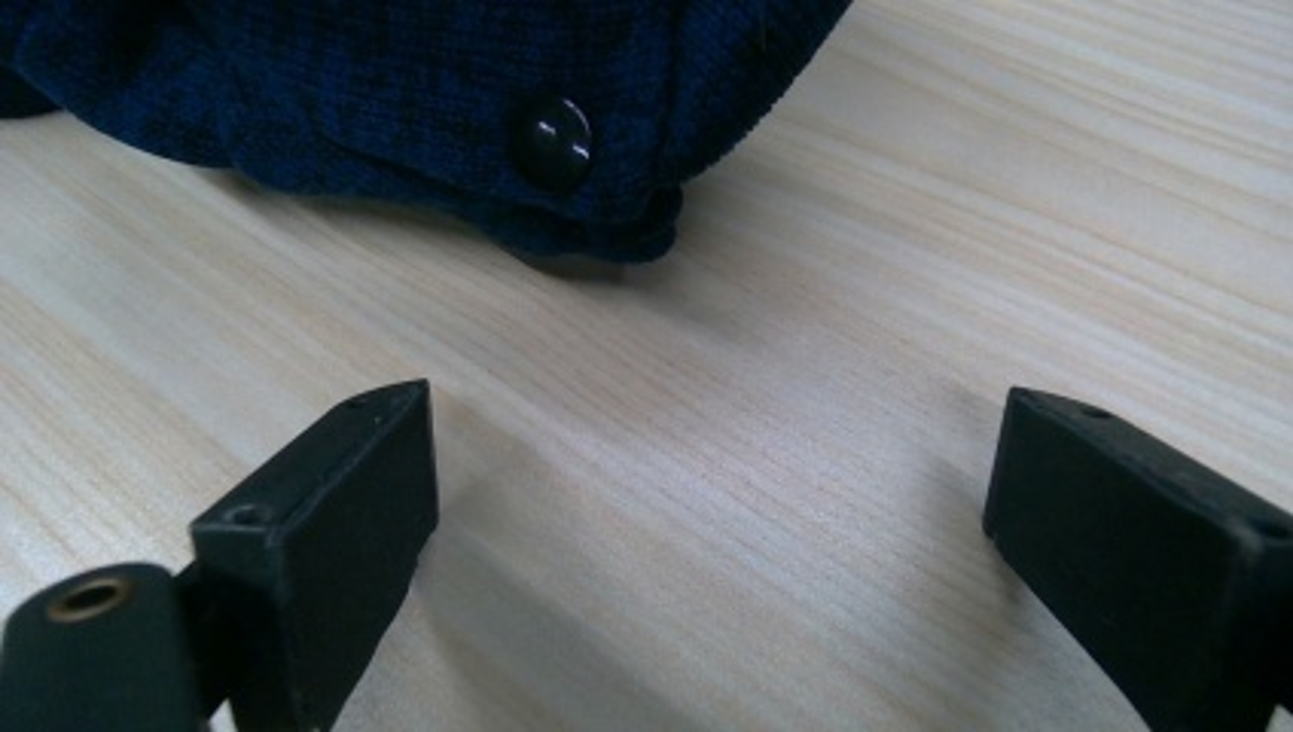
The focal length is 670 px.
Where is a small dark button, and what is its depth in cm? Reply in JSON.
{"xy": [550, 144], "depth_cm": 9.9}
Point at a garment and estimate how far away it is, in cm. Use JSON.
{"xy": [343, 99], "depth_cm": 10.6}
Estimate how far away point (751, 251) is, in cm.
12.6
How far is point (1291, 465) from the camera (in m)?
0.106
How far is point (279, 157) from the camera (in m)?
0.117
